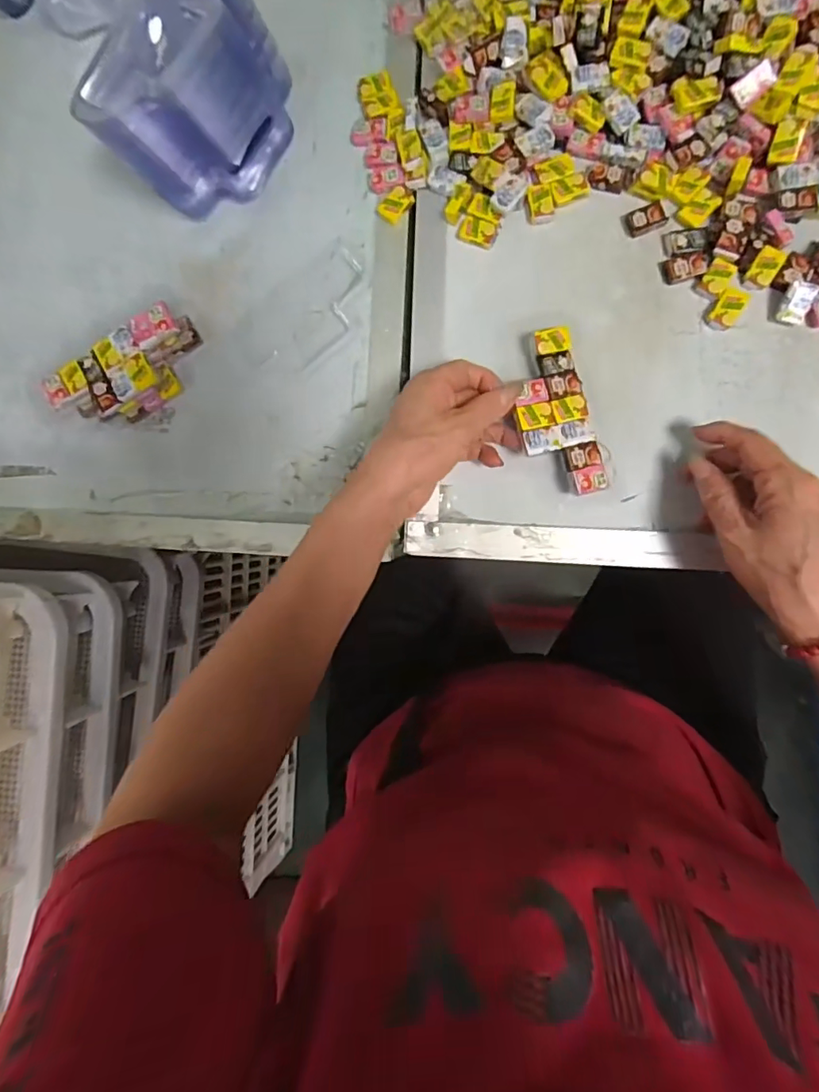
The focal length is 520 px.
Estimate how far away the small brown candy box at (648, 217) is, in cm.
37.4
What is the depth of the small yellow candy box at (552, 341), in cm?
37.1
